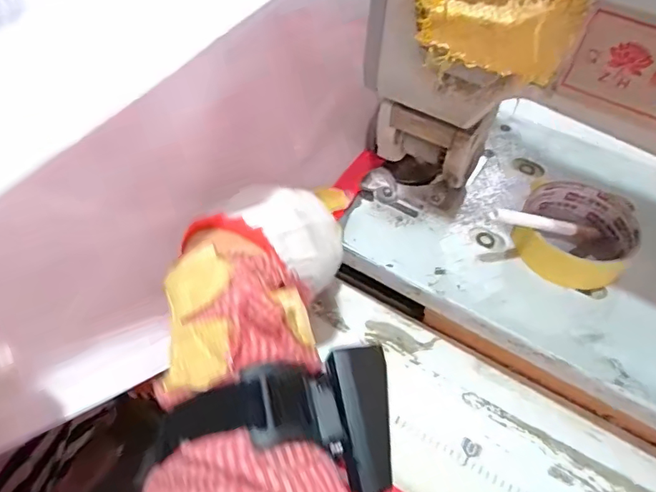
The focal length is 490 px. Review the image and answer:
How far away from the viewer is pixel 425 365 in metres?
0.365

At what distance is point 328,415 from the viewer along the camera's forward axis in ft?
0.774

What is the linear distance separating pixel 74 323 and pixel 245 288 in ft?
0.366

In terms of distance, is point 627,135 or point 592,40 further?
point 627,135

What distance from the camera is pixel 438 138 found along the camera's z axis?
1.158 feet

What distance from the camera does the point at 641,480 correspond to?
1.057 ft

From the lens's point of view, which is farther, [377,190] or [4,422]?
[377,190]

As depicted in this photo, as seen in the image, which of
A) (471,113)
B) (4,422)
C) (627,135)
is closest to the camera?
(4,422)

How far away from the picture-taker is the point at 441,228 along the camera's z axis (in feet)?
1.250

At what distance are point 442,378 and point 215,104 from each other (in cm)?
26.4

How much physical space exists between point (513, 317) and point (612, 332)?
0.212ft

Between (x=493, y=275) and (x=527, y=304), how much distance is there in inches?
1.20

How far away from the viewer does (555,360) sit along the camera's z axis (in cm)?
31.6

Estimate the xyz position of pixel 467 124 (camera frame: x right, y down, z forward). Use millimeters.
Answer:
(91, -79, 322)

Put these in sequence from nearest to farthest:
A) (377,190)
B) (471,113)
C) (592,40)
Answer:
(592,40), (471,113), (377,190)

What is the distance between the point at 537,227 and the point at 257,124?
22.4cm

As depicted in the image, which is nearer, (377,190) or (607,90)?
(607,90)

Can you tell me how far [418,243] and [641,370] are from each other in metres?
0.164

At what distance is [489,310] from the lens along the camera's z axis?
337 mm

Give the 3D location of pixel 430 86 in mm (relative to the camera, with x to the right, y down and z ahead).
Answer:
(66, -103, 317)

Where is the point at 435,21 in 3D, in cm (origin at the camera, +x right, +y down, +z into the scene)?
(5.8, -12.2, 26.8)

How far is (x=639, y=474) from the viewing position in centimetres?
32.4

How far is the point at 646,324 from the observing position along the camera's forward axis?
335mm
